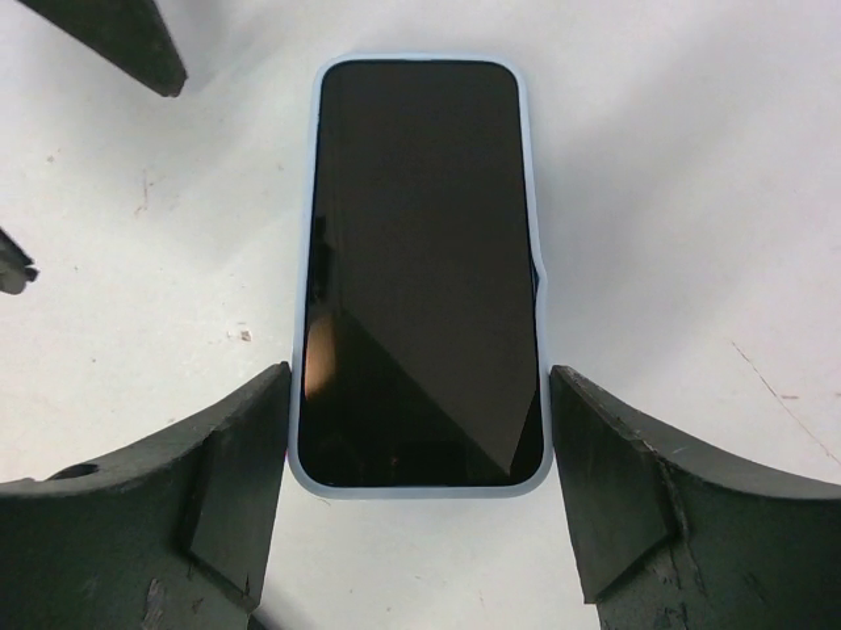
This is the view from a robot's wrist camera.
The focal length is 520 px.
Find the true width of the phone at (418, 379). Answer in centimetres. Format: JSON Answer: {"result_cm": 7.6}
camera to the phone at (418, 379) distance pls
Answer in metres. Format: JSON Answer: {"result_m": 0.150}
